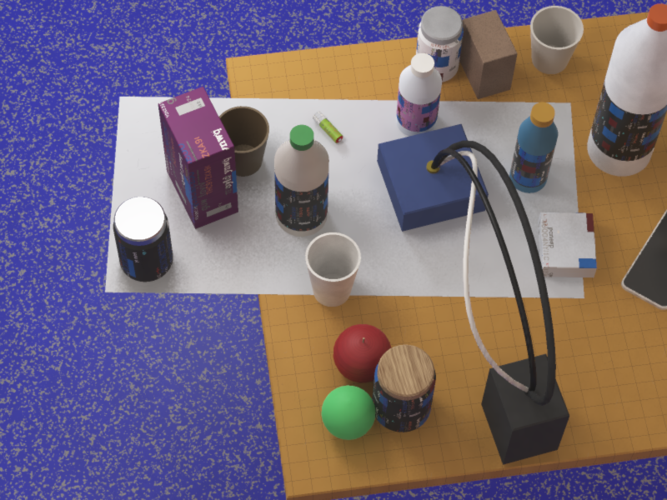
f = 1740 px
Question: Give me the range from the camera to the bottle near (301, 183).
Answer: 2.17 m

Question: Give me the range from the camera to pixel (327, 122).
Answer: 2.36 m

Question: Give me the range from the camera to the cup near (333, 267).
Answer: 2.25 m

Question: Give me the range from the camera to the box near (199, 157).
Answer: 2.15 m

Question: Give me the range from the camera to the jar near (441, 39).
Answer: 2.32 m

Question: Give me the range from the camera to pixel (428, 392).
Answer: 2.09 m

